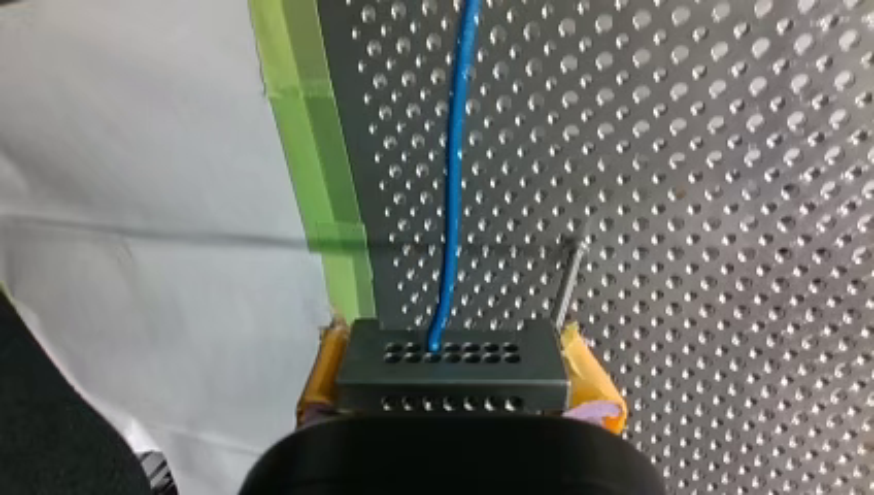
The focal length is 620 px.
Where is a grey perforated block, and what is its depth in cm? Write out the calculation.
Position in the image: (454, 366)
Endpoints: (341, 366), (563, 366)
Span in pixels = 563 - 341 = 222 px
True span ~ 4.1 cm
Distance from the camera = focal length * true span / span in pixels = 620 * 4.1 / 222 = 11.5 cm
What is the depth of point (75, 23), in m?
0.461
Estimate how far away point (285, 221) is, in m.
0.475
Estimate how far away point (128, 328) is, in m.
0.607
